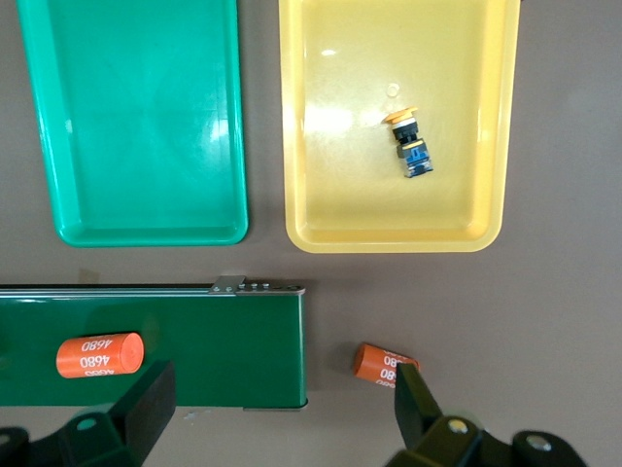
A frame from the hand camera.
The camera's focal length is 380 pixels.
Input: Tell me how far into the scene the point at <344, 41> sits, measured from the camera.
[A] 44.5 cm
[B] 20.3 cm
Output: A
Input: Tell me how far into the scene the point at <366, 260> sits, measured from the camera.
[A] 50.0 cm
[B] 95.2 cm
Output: A
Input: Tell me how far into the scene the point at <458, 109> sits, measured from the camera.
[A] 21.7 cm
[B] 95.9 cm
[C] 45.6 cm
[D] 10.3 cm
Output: C
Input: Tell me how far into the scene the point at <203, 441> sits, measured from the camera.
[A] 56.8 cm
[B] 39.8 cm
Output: A
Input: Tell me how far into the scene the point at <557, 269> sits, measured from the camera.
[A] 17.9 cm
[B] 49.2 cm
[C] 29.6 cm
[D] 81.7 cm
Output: B
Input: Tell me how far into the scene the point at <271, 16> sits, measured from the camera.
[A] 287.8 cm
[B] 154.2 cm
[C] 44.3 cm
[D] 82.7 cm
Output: C
